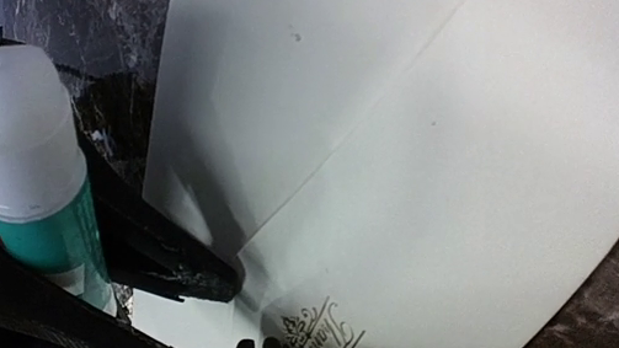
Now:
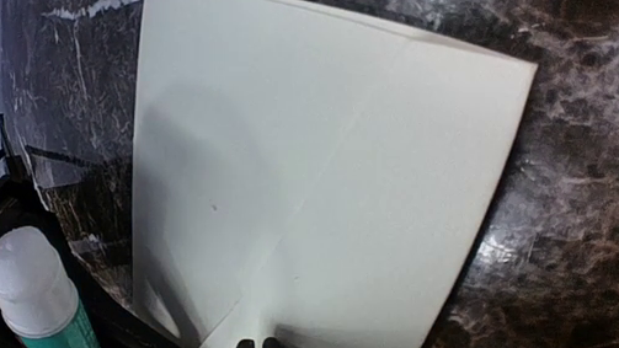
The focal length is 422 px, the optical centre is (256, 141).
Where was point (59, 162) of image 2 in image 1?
[64, 54]
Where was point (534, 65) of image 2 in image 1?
out of view
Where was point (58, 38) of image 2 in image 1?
out of view
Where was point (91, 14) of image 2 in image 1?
out of view
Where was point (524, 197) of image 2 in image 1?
out of view
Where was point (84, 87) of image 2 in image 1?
out of view
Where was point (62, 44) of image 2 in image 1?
out of view
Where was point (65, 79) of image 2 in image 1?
out of view
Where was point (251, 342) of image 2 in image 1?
on the gripper
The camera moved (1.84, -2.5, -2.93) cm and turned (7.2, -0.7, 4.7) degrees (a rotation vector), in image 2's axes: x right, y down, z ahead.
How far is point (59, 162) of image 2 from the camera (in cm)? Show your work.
In image 1: (64, 54)
Lens distortion: too large to triangulate
Depth ≈ 24.1 cm
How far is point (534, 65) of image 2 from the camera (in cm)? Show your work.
In image 1: out of view, so can't triangulate
Depth ≈ 4.6 cm
